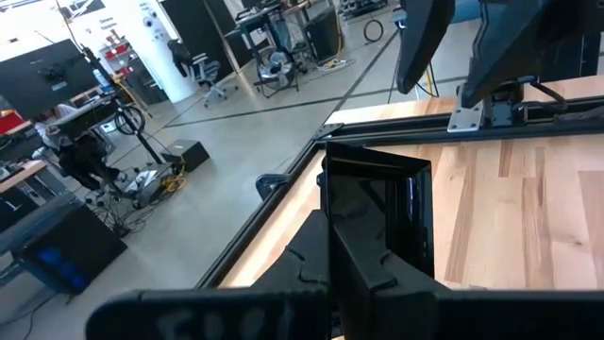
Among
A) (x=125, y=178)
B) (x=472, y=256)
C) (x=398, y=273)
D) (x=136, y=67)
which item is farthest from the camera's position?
(x=136, y=67)

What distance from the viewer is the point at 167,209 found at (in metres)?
2.676

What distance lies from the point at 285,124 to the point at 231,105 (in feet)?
5.449

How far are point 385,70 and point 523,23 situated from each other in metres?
3.409

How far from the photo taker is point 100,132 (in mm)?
3188

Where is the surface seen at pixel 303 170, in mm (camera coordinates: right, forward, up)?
(-3, 654, 5)

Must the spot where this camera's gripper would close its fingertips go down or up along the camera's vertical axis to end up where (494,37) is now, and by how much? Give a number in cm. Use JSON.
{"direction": "up", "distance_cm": 7.0}

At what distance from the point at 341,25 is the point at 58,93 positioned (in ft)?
12.978

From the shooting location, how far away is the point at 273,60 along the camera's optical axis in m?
4.111

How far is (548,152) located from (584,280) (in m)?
0.209

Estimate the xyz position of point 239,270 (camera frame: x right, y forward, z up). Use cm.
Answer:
(-10.5, 48.9, -15.7)

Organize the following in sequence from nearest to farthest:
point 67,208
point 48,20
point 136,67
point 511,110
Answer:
point 511,110
point 67,208
point 48,20
point 136,67

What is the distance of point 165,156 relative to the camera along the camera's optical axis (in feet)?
10.665

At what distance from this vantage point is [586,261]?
0.996 ft

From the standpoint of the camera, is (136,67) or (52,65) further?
(136,67)

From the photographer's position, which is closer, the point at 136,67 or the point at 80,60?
the point at 80,60

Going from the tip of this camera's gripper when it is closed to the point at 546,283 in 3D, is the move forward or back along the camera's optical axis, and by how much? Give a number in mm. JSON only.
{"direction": "forward", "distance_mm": 192}

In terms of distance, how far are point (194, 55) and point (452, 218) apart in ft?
15.718

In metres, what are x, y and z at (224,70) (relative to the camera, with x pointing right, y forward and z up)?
(-1.271, 4.808, 1.617)

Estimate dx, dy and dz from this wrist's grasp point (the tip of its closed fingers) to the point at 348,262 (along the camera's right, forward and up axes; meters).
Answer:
(0.001, -0.033, -0.003)

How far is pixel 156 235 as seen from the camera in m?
2.398

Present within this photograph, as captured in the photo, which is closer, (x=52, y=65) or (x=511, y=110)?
(x=511, y=110)

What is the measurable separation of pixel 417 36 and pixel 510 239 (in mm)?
324

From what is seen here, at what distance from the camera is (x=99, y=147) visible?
3077mm

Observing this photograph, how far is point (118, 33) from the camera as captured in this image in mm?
4381

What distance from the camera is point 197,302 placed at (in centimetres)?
3.5

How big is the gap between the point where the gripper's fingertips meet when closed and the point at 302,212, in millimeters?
436
